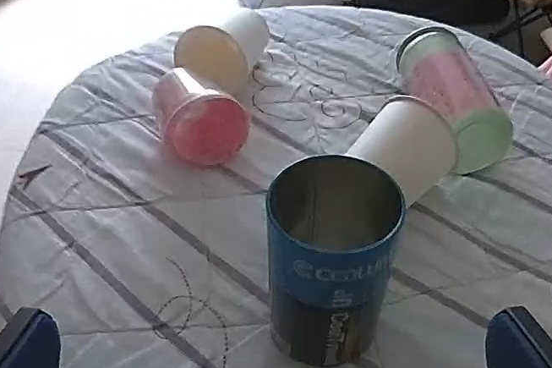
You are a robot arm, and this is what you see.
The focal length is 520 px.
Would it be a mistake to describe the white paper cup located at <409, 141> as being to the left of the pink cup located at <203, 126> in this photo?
yes
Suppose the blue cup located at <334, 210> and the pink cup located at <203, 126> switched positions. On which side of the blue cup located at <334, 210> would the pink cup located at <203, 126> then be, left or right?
right
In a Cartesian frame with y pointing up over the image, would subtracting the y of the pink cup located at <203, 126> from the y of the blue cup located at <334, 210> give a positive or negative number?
negative
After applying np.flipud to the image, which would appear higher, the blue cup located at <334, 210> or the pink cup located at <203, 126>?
the blue cup
